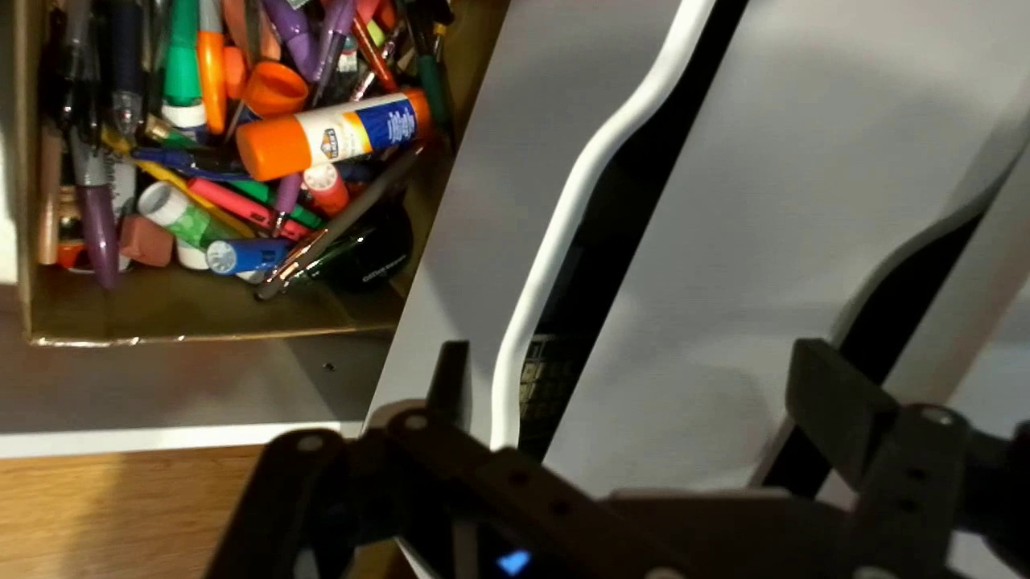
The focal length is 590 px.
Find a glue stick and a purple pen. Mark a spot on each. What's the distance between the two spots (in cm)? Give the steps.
Glue stick: at (287, 143), depth ≈ 28.3 cm
Purple pen: at (87, 159), depth ≈ 26.7 cm
Difference across the image ≈ 8.5 cm
Depth difference = 28.3 − 26.7 = 1.6 cm
Distance = √(difference across the image² + depth difference²) = √(8.5² + 1.6²) = 8.6 cm
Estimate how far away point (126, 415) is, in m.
0.29
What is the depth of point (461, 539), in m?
0.10
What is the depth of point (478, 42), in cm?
32.2
